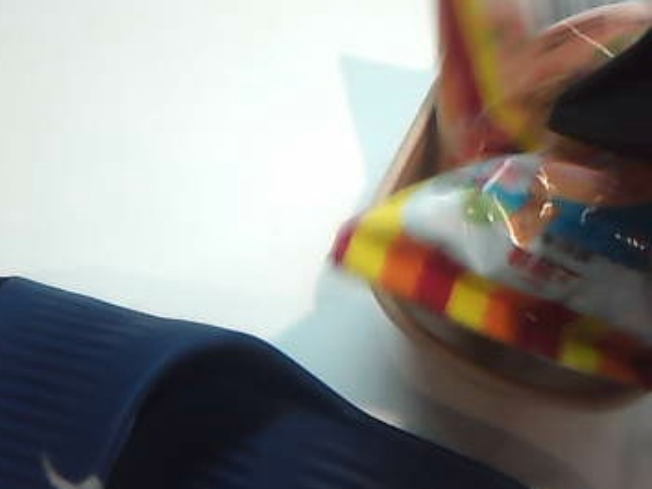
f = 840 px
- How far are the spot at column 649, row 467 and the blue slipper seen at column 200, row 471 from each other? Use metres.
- 0.162m
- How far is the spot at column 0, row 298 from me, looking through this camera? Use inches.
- 12.3in
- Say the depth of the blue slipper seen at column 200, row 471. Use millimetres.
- 301mm
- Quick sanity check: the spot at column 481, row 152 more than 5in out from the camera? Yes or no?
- yes
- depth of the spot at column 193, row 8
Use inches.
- 16.8in
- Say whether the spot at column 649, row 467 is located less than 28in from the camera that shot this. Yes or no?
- yes
